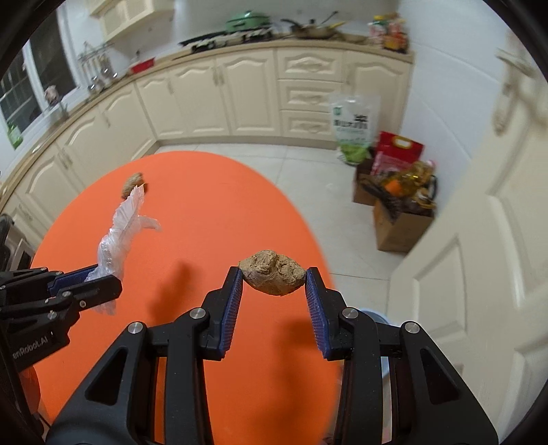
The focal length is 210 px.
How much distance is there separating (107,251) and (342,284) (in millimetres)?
870

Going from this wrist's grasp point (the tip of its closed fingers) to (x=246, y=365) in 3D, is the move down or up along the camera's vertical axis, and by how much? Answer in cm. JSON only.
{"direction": "down", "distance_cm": 7.0}

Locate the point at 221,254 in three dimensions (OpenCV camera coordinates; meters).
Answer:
(-0.047, 0.031, 0.190)

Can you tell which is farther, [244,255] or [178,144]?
[178,144]

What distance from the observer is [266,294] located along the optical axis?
0.16 meters

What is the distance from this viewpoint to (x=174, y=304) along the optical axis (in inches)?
6.39

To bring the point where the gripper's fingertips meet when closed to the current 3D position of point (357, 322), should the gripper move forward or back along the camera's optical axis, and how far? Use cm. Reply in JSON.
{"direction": "back", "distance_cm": 6.2}

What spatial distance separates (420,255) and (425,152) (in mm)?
519

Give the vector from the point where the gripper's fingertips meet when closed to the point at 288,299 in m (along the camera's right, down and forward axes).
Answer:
(0.012, 0.025, 0.029)

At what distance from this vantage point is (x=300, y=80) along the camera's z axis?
3.402 ft

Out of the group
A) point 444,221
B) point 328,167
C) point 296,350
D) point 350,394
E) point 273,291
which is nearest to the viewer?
point 350,394

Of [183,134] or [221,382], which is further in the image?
[183,134]

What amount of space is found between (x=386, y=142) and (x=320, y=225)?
1.735 ft

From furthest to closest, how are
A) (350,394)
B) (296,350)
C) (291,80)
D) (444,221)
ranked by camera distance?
1. (291,80)
2. (444,221)
3. (296,350)
4. (350,394)

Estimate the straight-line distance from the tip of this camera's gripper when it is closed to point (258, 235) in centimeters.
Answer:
7.5

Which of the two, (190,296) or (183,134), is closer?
(190,296)

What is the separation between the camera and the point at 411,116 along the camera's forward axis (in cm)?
88.5

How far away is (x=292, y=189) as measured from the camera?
1194 mm

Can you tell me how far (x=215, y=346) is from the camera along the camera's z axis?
0.202ft

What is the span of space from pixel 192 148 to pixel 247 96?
2.157ft

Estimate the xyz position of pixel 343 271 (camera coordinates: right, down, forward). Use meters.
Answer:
(0.311, 0.219, 0.874)

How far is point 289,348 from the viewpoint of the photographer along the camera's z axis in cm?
13.5

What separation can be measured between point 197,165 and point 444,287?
24.02 inches

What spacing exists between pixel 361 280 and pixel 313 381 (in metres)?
0.82

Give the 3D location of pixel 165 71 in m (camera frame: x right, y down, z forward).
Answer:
(-0.756, -1.071, 1.083)

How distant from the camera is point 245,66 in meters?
1.03

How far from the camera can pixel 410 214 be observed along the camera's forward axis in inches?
26.74
